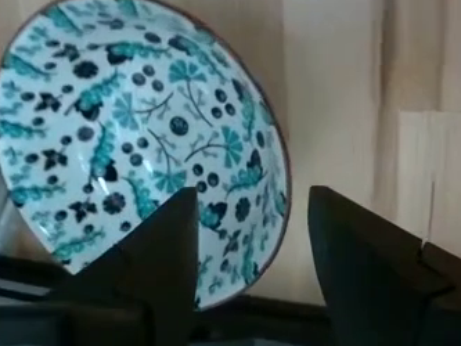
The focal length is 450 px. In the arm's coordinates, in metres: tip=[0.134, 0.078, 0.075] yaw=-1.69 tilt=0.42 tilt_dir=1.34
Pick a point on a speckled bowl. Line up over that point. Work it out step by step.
Speckled bowl: at (143, 137)
Where the gripper would land: (329, 120)
Offset right in the image ≈ -0.081 m
Offset up in the image ≈ -0.014 m
Image right, in the arm's axes = (cos(yaw), sin(yaw)) = (cos(-1.69), sin(-1.69)) = (-0.119, -0.993)
Image up, in the arm's axes = (-sin(yaw), cos(yaw)) = (0.993, -0.119)
Move = offset right × image right + offset up × image up = -0.081 × (-0.119, -0.993) + (-0.014) × (0.993, -0.119) = (-0.004, 0.082) m
New position = tip + move = (0.134, 0.078) + (-0.004, 0.082) = (0.130, 0.160) m
Distance to move = √((-0.004)² + 0.082²) = 0.082 m
Lined up to begin with (within 0.02 m)? 0.082 ≥ 0.02, so no
